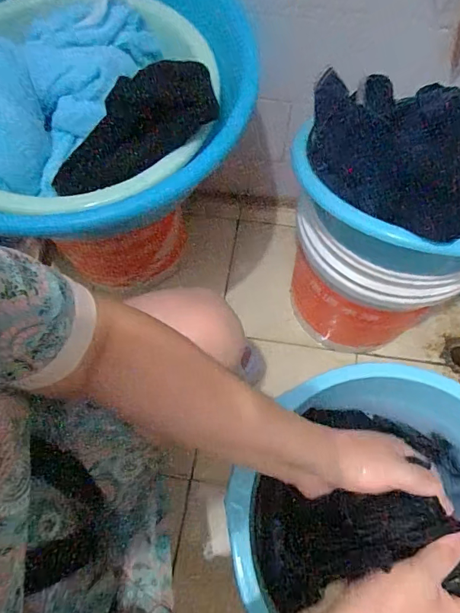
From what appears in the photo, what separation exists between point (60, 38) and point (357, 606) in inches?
25.17

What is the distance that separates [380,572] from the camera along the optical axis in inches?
11.58

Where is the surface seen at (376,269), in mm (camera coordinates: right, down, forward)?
(195, -50, 570)

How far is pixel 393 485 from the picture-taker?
31.4cm

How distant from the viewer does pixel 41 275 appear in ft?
1.03

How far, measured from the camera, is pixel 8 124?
50.3cm

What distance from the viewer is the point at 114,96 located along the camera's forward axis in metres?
0.50

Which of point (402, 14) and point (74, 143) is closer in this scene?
point (74, 143)

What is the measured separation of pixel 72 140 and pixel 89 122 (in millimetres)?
33

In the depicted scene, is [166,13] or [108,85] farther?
[166,13]

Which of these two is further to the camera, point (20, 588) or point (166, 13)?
point (166, 13)

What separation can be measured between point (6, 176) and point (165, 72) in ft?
0.73

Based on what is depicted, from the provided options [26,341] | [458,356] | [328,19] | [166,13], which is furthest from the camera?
[458,356]

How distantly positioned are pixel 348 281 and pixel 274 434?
35.1 cm

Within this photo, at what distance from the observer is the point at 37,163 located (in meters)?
0.51

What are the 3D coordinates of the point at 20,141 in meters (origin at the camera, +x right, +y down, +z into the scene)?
(-0.249, -0.196, 0.506)

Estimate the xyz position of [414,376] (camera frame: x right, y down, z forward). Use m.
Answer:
(0.218, 0.083, 0.505)

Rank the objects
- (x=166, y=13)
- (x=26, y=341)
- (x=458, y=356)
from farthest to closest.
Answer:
1. (x=458, y=356)
2. (x=166, y=13)
3. (x=26, y=341)

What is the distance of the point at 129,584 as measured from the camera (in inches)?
18.88

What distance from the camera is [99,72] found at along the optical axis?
501 mm

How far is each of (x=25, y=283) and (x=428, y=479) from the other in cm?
31.8

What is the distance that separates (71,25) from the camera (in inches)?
20.29

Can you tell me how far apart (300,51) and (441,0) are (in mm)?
207
